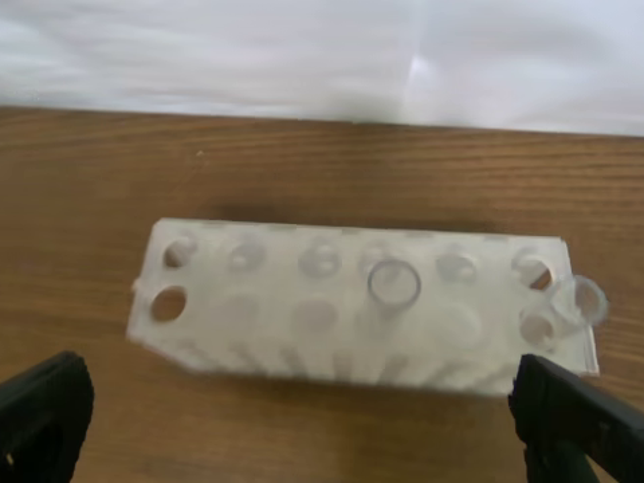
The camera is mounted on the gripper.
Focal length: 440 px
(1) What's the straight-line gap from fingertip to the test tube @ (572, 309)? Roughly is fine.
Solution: 0.13m
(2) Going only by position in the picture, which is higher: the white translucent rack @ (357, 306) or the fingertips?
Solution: the white translucent rack @ (357, 306)
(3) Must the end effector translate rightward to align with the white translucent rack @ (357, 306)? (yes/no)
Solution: yes
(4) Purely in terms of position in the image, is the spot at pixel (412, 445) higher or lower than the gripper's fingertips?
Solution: lower
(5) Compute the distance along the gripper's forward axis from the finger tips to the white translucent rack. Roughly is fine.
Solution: 0.08m
